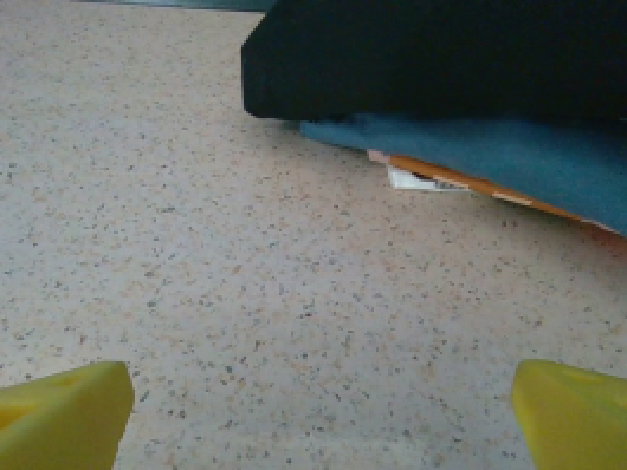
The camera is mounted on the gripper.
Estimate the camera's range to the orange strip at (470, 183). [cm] About 21.6 centimetres.
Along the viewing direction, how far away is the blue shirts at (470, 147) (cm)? I'd say 19.9 centimetres.
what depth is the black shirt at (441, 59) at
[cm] About 18.5 centimetres.
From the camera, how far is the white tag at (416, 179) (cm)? It's about 23.3 centimetres away.
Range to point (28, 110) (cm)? About 27.1 centimetres.
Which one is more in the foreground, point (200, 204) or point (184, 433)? Point (184, 433) is nearer.
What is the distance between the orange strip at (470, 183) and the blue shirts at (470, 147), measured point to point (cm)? It comes to 2.4 centimetres.
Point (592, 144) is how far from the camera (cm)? Around 17.5 centimetres.
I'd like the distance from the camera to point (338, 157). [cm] It's 25.6 centimetres away.
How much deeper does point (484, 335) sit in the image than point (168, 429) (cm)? I'd say 3.2 centimetres.
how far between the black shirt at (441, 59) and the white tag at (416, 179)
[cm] Straight line: 7.0 centimetres.
